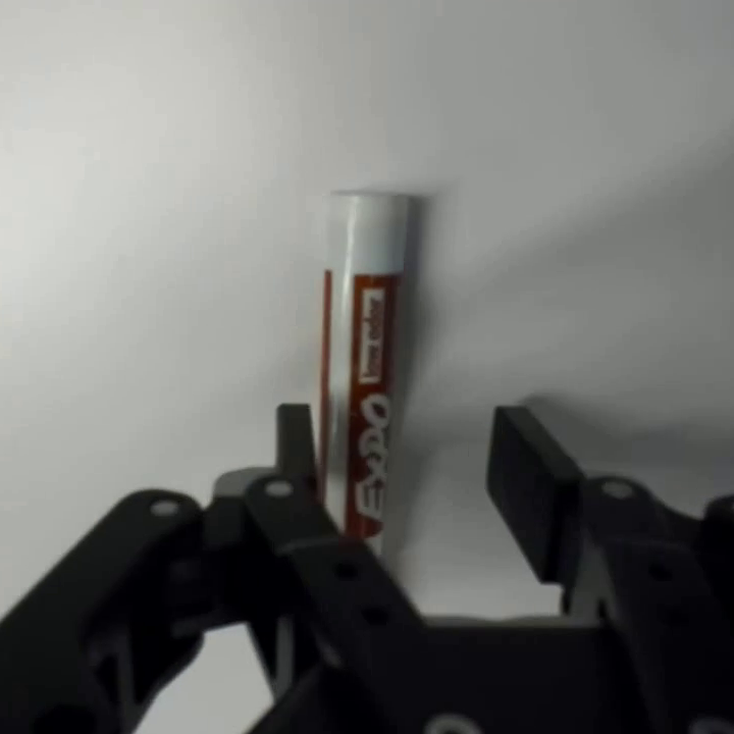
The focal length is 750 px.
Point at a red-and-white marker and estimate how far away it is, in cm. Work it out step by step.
Pixel: (367, 215)
Opposite edges: (321, 368), (392, 373)
Size in the image = √((392 - 321)² + (373 - 368)²) = 71 px
Physical size ≈ 1.7 cm
Depth = focal length × physical size / size in the image = 750 × 1.7 / 71 = 18.0 cm
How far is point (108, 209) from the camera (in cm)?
19.3
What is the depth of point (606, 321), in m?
0.17
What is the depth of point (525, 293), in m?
0.18
